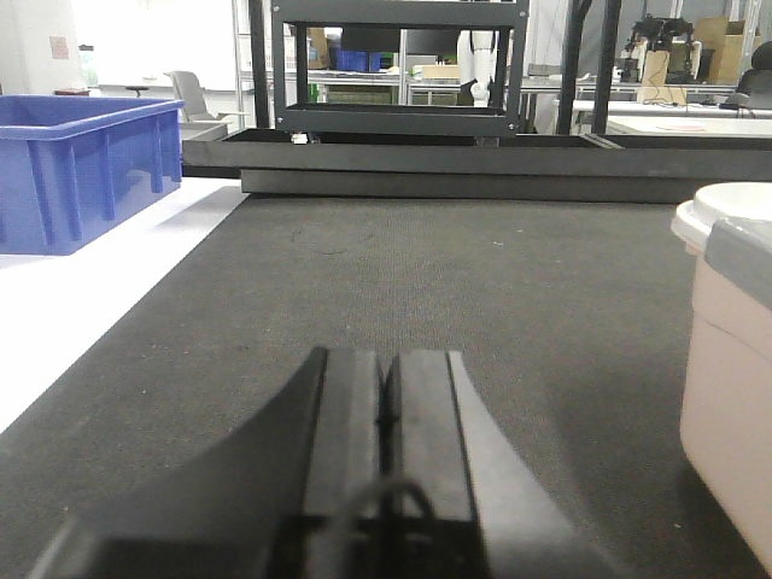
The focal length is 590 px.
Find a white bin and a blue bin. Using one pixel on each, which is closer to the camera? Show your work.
White bin: at (725, 226), depth ≈ 26.7 cm
Blue bin: at (87, 159), depth ≈ 77.6 cm
Comparison: 26.7 < 77.6
Answer: white bin
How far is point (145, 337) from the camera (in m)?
0.517
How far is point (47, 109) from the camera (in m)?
0.971
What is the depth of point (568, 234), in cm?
79.4
